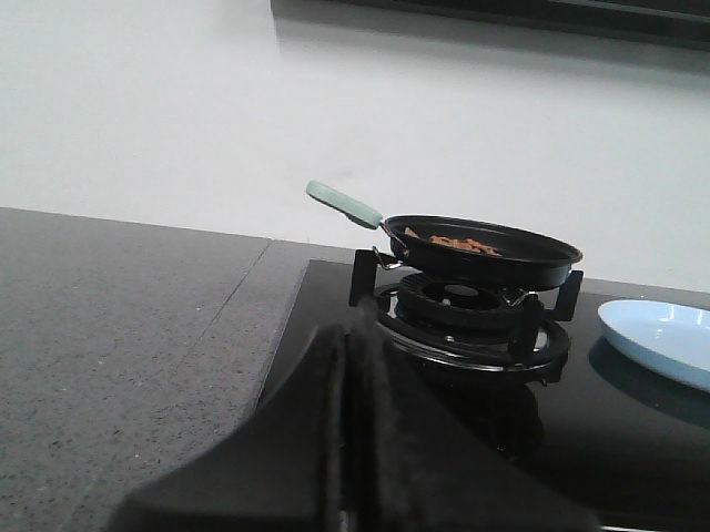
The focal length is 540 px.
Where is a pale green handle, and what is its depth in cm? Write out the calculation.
Location: (343, 203)
Edge pixels: (306, 186), (381, 224)
Size in the image = √((381 − 306)² + (224 − 186)²) = 84 px
Actual size ≈ 6.6 cm
Distance from the camera = focal length × actual size ÷ size in the image = 540 × 6.6 ÷ 84 = 42.4 cm
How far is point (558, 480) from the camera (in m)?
0.291
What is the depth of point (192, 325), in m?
0.443
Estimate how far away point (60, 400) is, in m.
0.318
